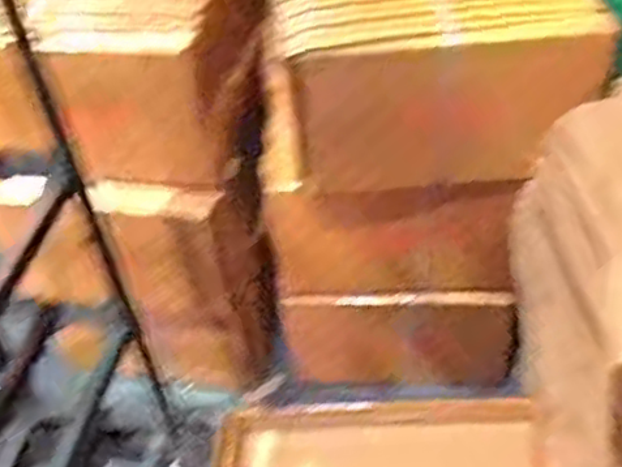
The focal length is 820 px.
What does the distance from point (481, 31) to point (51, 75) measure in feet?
1.605

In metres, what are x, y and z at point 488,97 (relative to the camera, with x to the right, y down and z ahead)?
(0.195, -0.147, 0.910)

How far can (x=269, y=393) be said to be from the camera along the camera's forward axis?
4.319 feet

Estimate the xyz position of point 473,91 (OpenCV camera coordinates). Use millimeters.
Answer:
(178, -153, 907)

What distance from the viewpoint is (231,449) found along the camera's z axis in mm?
876

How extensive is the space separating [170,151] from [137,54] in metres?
0.133

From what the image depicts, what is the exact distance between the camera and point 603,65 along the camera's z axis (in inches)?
34.41

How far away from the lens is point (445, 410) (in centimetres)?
91.7

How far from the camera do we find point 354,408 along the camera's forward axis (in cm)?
92.7

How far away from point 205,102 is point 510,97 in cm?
35.7

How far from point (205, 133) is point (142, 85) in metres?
0.094

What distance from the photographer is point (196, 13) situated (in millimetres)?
973

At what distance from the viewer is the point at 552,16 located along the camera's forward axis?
0.907 m

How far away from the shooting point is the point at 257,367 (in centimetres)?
127.8

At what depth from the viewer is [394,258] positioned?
115.5cm

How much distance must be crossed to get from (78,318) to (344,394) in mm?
489

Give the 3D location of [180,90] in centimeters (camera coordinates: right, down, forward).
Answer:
(-15.1, -16.4, 97.0)
